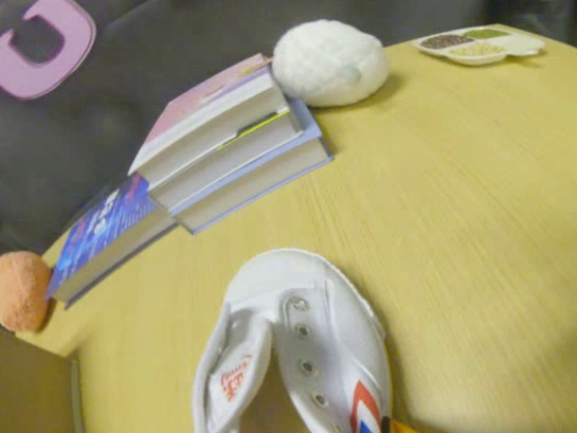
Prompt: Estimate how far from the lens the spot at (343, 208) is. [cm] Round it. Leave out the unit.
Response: 27

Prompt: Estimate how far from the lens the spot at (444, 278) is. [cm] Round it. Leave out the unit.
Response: 18

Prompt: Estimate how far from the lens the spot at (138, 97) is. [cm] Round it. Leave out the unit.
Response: 64

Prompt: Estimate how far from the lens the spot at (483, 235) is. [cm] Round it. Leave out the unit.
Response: 19

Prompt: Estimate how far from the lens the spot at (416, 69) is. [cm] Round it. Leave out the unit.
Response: 42

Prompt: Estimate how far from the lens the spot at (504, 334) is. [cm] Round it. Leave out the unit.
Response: 14

